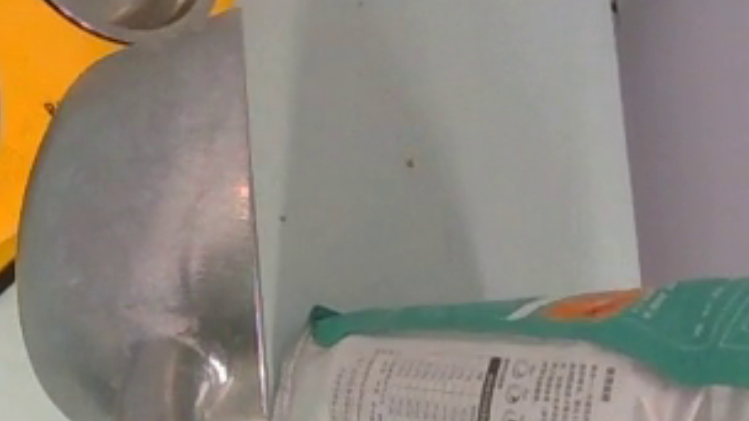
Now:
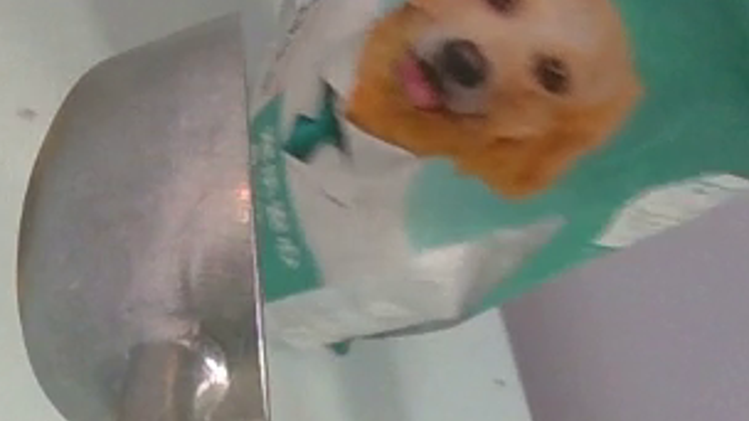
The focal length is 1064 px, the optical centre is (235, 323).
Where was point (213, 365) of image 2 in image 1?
moved
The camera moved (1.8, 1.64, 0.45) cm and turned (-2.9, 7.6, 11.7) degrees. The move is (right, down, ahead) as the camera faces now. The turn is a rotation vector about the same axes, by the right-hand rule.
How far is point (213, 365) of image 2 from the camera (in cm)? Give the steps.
In image 1: it moved, so can't triangulate
Estimated depth ≈ 15.4 cm
